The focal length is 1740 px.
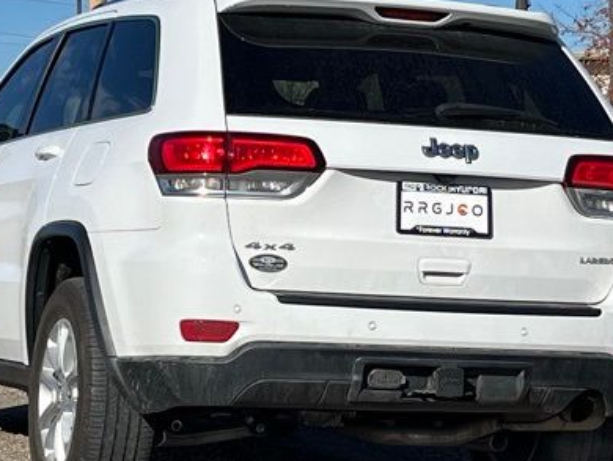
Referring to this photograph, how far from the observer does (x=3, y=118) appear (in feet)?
25.7

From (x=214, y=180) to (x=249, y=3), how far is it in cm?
75

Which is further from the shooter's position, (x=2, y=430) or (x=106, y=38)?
(x=2, y=430)

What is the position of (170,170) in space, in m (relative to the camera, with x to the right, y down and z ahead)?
(-0.44, -0.20, 5.67)

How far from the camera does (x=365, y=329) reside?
5.70 metres

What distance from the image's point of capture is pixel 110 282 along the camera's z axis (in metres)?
5.84

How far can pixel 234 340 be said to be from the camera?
5588mm

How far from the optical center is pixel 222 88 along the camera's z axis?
5.77m

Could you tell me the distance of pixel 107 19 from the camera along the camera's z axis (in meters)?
6.87

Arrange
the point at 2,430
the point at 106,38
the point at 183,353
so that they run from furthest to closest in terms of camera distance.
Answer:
the point at 2,430, the point at 106,38, the point at 183,353

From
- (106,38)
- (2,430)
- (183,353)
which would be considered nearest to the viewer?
(183,353)

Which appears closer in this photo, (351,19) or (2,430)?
(351,19)

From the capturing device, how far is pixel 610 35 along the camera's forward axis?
31406 millimetres

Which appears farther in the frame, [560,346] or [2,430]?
[2,430]

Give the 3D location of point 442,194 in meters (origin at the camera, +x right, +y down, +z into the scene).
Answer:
(0.46, -0.12, 5.86)

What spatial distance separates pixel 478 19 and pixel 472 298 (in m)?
1.10

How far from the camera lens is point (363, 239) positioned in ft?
18.7

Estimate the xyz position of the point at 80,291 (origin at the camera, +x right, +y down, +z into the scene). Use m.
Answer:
(-0.80, 0.22, 6.14)

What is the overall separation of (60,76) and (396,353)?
226cm

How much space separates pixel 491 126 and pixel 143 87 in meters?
1.24

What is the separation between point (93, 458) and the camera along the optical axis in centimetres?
599

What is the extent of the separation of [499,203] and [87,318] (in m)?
1.47

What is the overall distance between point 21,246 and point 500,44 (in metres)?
2.05
